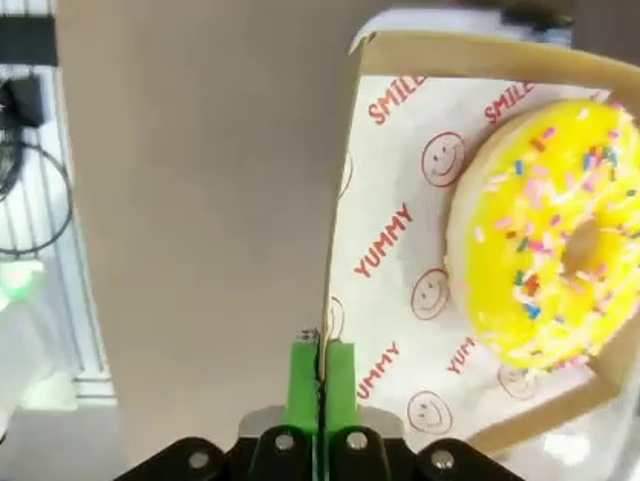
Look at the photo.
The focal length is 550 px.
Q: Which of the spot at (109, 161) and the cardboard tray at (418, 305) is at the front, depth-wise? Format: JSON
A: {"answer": "cardboard tray at (418, 305)"}
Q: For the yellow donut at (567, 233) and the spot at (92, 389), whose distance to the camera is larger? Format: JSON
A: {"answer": "spot at (92, 389)"}
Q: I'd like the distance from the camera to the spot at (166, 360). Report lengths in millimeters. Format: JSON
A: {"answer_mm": 555}
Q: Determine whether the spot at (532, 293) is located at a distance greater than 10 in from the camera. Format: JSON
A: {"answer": false}
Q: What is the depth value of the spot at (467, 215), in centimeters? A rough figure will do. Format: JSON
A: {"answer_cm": 14}
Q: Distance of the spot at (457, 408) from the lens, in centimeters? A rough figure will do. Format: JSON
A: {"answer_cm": 18}
